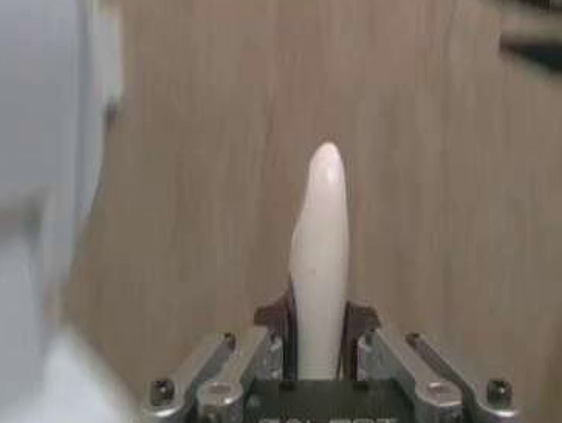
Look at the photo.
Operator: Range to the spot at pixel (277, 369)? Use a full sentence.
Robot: From the lens, the spot at pixel (277, 369) is about 6.6 inches away.
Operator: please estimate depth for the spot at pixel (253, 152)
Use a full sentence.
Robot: The estimated depth of the spot at pixel (253, 152) from the camera is 22.1 inches.
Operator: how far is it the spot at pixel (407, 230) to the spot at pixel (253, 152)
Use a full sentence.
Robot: The distance from the spot at pixel (407, 230) to the spot at pixel (253, 152) is 7.1 inches.
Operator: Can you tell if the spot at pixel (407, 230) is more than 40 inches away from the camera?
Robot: No
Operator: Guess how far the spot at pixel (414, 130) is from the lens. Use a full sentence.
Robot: The spot at pixel (414, 130) appears at a camera distance of 19.3 inches.
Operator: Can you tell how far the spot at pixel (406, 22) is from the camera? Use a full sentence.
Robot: The spot at pixel (406, 22) sits 18.9 inches from the camera.
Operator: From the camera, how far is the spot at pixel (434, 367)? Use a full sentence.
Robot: The distance from the camera to the spot at pixel (434, 367) is 5.9 inches.
